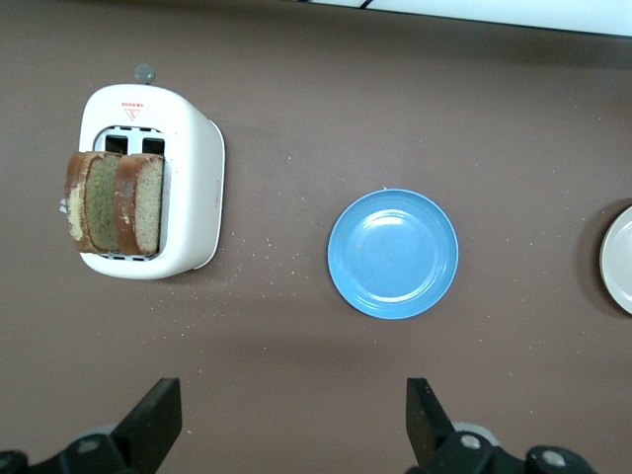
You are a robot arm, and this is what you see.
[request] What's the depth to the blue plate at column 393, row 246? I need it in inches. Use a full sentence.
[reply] Seen from the camera, the blue plate at column 393, row 246 lies at a depth of 23.4 inches.
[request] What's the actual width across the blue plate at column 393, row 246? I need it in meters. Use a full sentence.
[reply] Edge to edge, the blue plate at column 393, row 246 spans 0.198 meters.
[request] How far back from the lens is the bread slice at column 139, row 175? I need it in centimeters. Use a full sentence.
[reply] The bread slice at column 139, row 175 sits 36.2 centimeters from the camera.
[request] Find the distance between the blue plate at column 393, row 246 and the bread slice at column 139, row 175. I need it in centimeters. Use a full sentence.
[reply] A string stretched from the blue plate at column 393, row 246 to the bread slice at column 139, row 175 would measure 37.6 centimeters.
